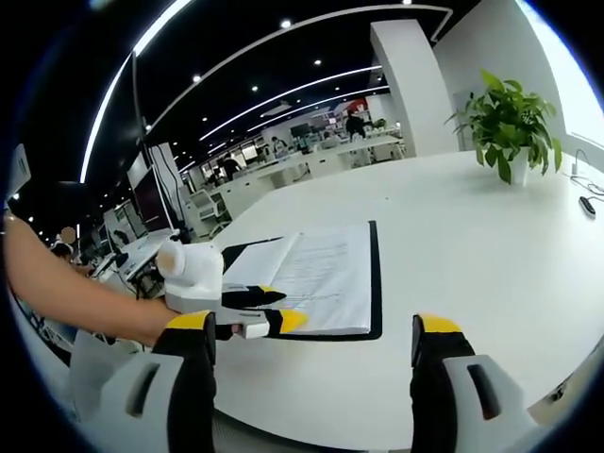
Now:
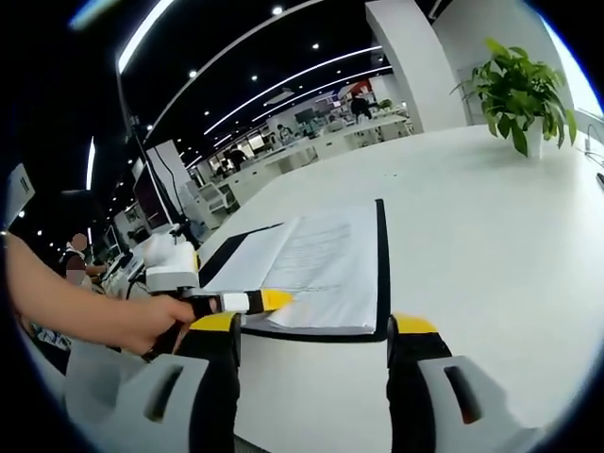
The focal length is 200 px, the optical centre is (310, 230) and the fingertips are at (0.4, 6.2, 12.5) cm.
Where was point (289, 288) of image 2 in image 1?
[292, 296]
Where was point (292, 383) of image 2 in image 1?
[300, 376]
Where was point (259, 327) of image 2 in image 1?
[269, 331]
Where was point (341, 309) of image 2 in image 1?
[341, 314]
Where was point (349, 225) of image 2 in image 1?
[346, 243]
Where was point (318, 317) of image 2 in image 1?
[321, 321]
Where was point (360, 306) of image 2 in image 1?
[357, 311]
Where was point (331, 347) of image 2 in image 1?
[333, 345]
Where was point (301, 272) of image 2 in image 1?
[302, 282]
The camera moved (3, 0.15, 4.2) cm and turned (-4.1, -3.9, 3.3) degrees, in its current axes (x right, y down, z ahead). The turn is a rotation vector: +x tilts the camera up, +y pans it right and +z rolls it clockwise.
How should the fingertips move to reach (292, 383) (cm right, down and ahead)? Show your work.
Same point in image 1: (300, 376)
Lens distortion: too large to triangulate
Estimated depth ≈ 16.3 cm
Right of the camera ≈ -1.9 cm
Down from the camera ≈ 16.0 cm
Offset = (right, down, depth) − fingertips = (-1.9, 16.0, 16.3) − (0.4, 6.2, 12.5) = (-2.3, 9.8, 3.8) cm
Between the fingers? no
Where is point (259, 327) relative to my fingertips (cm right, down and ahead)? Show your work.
Same point in image 1: (269, 331)
Lens distortion: too large to triangulate
Estimated depth ≈ 23.9 cm
Right of the camera ≈ -6.8 cm
Down from the camera ≈ 13.1 cm
Offset = (right, down, depth) − fingertips = (-6.8, 13.1, 23.9) − (0.4, 6.2, 12.5) = (-7.2, 6.9, 11.4) cm
Between the fingers? no
